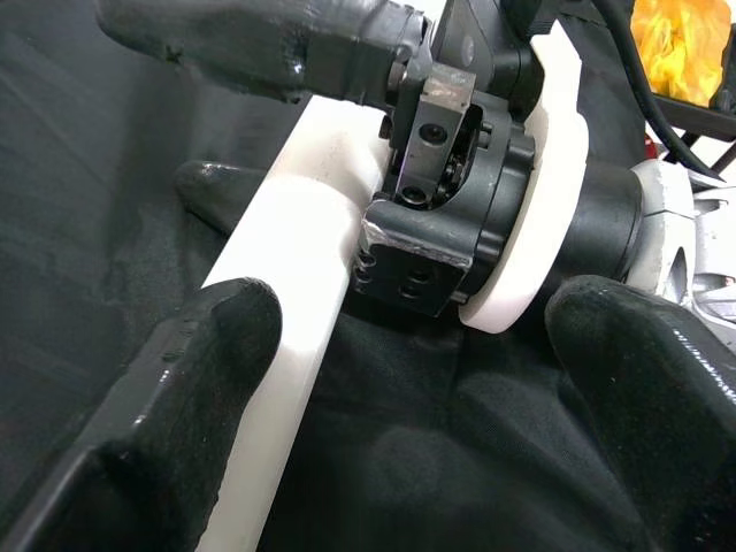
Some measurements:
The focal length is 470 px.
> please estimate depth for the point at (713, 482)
About 5.7 cm.
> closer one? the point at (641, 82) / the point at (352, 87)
The point at (352, 87).
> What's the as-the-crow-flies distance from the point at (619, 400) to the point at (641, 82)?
About 13.5 cm.
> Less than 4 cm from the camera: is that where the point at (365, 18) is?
No.
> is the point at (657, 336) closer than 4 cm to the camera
No.
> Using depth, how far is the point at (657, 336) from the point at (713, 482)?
About 2.0 cm.
